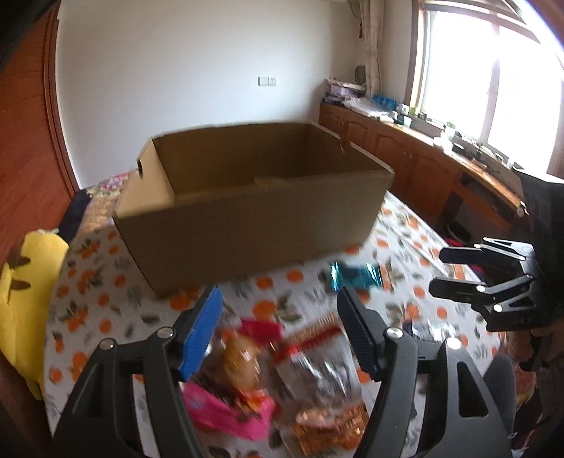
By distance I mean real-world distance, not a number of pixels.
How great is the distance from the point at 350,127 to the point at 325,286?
1.84 metres

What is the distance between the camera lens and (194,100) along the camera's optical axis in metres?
1.49

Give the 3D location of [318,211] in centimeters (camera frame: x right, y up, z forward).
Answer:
(4.0, 2.3, 22.4)

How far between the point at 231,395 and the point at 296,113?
2.25 meters

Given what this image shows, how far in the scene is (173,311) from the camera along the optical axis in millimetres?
212

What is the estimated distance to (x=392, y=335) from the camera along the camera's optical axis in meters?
0.07

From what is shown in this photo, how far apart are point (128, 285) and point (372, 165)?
0.36 metres

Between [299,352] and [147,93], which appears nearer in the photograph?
[299,352]

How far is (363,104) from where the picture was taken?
1.55 meters

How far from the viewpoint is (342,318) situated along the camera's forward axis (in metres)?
0.10

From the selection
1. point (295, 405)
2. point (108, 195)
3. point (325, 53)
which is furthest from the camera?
point (325, 53)

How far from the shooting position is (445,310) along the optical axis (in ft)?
0.73

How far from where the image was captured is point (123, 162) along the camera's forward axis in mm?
1527

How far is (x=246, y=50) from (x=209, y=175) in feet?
5.79

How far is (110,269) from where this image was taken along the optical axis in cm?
24.0

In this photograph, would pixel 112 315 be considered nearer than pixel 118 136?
Yes

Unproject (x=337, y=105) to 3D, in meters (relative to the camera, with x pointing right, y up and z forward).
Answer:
(0.548, 1.233, 1.772)

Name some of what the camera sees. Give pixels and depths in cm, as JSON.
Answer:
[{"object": "cardboard box", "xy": [254, 211], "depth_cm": 19.1}]
